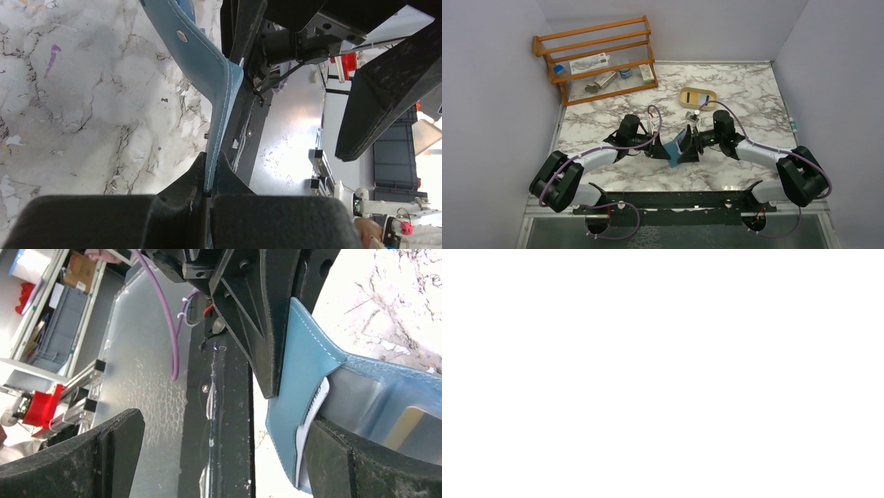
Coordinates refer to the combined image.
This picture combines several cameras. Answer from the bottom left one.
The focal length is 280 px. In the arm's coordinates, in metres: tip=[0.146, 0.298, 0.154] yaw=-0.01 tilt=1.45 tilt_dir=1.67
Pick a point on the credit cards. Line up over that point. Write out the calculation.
Credit cards: at (314, 412)
Where the gripper would land: (339, 461)
Gap right in the picture ≈ 0.045 m (as if seen from straight overhead; perspective puts the point's pixel left of the landing spot)
Gap up in the picture ≈ -0.008 m (as if seen from straight overhead; perspective puts the point's pixel above the landing spot)
Picture right, in the arm's axes = (cos(yaw), sin(yaw)) = (cos(-0.01), sin(-0.01)) = (1.000, -0.010)
Picture up, in the arm's axes = (-sin(yaw), cos(yaw)) = (0.010, 1.000)
Move = gap right × picture right + gap up × picture up = 0.045 × (1.000, -0.010) + (-0.008) × (0.010, 1.000) = (0.045, -0.008) m
Target = tip + move = (0.146, 0.298) + (0.045, -0.008) = (0.191, 0.290) m
Length of the move = √(0.045² + (-0.008)²) = 0.046 m
Lined up before the move (within 0.02 m)? 0.046 ≥ 0.02, so no
